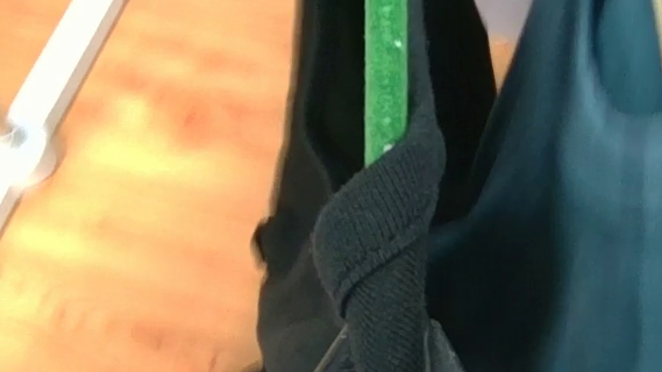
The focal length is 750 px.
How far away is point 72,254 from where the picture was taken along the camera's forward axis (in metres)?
0.550

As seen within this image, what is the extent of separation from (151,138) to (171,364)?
0.183 m

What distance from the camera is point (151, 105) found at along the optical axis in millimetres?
613

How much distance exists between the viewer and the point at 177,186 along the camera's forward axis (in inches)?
22.70

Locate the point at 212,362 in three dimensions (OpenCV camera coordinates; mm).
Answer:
(-80, 120, 509)

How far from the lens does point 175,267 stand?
0.544m

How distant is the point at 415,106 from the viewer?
0.373 feet

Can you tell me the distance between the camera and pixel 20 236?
1.831ft

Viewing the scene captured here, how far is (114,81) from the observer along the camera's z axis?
625 mm

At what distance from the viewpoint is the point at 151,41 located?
0.645 meters

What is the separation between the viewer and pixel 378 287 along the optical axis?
0.099m

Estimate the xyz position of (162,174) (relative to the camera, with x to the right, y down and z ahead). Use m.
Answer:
(-0.126, -0.007, 0.582)

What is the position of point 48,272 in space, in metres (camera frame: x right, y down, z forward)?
(-0.199, 0.062, 0.544)
